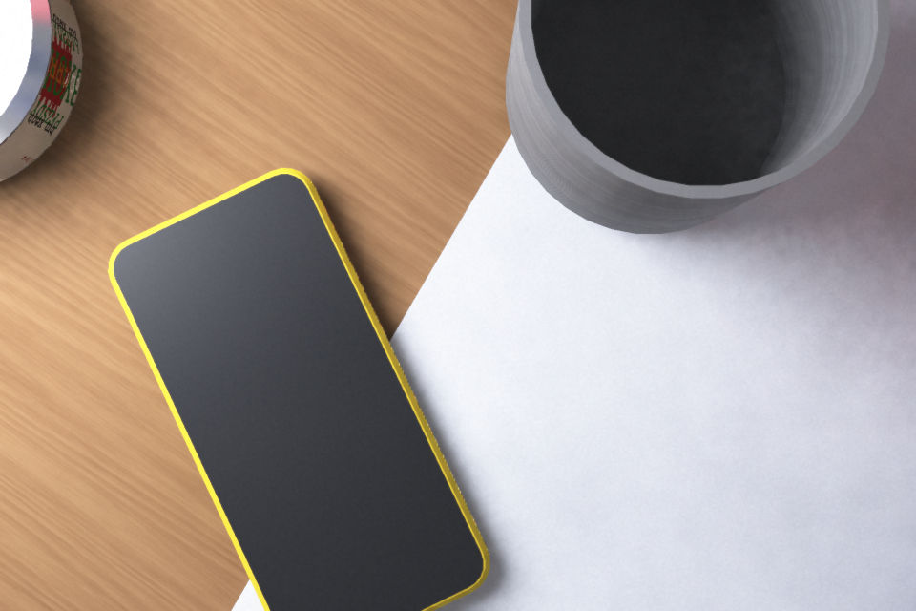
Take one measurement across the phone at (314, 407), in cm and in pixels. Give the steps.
True span ≈ 6.9 cm
Edges: (197, 464), (401, 367)
Span in pixels = sqrt((401 - 197)^2 + (464 - 367)^2) = 226 px
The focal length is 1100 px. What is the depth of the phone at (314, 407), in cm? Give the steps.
Depth = focal length * true span / span in pixels = 1100 * 6.9 / 226 = 33.6 cm
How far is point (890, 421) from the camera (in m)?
0.344
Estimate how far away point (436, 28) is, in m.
0.352
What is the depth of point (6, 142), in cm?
32.1
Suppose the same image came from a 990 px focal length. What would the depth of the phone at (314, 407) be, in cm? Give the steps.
Depth = focal length * true span / span in pixels = 990 * 6.9 / 226 = 30.2 cm
